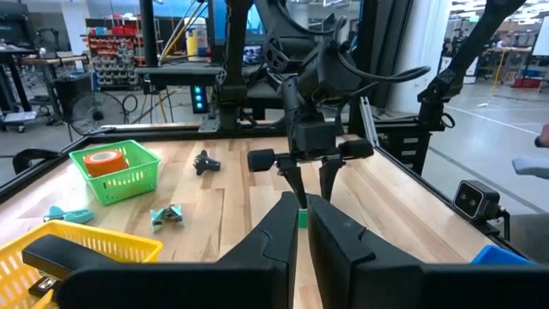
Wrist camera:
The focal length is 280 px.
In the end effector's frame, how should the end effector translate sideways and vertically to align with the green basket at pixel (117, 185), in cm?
Aligning the claw with the green basket at pixel (117, 185) in the end effector's frame takes 26.8 cm to the left and 13.9 cm down.
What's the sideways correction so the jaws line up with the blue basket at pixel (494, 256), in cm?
The sideways correction needed to align the end effector with the blue basket at pixel (494, 256) is 19.0 cm to the right.
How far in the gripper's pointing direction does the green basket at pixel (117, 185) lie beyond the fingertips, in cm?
Along the tool axis, the green basket at pixel (117, 185) sits beyond the tool tip by 30.4 cm.
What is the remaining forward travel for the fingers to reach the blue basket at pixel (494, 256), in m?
Along the gripper's pointing direction, the blue basket at pixel (494, 256) lies ahead of the fingertips by 0.111 m.
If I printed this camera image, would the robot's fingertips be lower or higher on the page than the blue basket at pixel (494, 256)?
The robot's fingertips are higher in the camera image.
